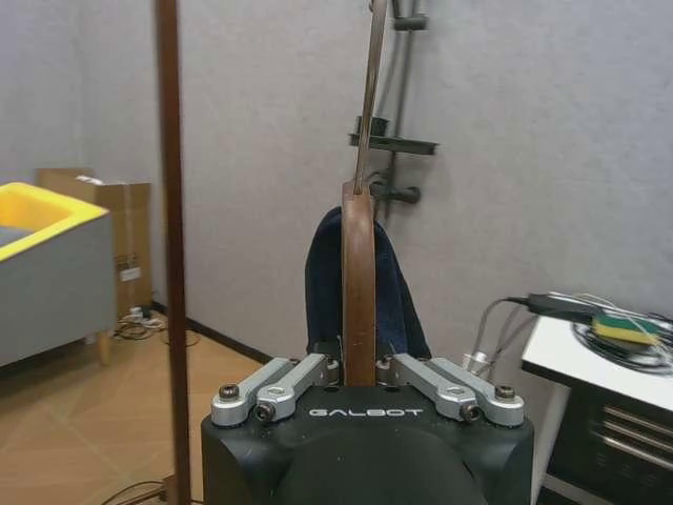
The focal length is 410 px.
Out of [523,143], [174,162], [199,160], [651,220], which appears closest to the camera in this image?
[174,162]

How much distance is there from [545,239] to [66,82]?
271.9 cm

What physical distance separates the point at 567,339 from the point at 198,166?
1.747m

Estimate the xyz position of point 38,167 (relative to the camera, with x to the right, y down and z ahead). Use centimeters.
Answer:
(-175.7, -52.2, 243.8)

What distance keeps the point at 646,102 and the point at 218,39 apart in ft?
5.275

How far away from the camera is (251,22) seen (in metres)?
1.680

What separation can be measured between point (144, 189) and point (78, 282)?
0.764m

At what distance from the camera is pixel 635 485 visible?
1051 millimetres

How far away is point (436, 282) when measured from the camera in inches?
57.56

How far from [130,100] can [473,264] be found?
1992 millimetres

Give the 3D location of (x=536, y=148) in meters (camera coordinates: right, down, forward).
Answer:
(0.604, -0.313, 1.207)

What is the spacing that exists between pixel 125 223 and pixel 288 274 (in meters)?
1.033

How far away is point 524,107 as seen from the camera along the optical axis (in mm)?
1203

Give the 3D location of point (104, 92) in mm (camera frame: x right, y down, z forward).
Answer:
(-1307, -938, 2346)

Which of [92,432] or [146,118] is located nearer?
[92,432]

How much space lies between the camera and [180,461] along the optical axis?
103.3 cm

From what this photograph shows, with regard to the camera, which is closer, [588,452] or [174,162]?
[174,162]

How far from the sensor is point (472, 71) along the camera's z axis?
1261mm

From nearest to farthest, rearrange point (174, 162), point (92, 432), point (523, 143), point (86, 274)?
point (174, 162)
point (523, 143)
point (92, 432)
point (86, 274)

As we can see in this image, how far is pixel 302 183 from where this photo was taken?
67.05 inches

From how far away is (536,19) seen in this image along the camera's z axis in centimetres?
114.3

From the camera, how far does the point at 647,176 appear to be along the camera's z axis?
1.078 meters

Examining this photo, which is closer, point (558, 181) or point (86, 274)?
point (558, 181)
